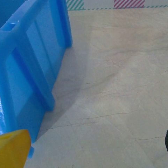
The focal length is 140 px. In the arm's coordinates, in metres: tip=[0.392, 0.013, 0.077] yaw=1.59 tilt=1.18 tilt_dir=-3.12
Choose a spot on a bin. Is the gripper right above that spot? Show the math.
Bin: pixel (24, 63)
Spot straight below the gripper: (99, 160)
Error right in the image ≈ -0.060 m
Error up in the image ≈ 0.054 m
Image right, in the arm's axes = (cos(yaw), sin(yaw)) = (cos(1.59), sin(1.59)) = (-0.019, 1.000)
Image up, in the arm's axes = (-sin(yaw), cos(yaw)) = (-1.000, -0.019)
Move = error right × image right + error up × image up = -0.060 × (-0.019, 1.000) + 0.054 × (-1.000, -0.019) = (-0.053, -0.061) m
New position = tip + move = (0.392, 0.013) + (-0.053, -0.061) = (0.339, -0.048) m
Length of the move = √((-0.053)² + (-0.061)²) = 0.081 m
Lined up (within 0.02 m)? 0.081 ≥ 0.02, so no
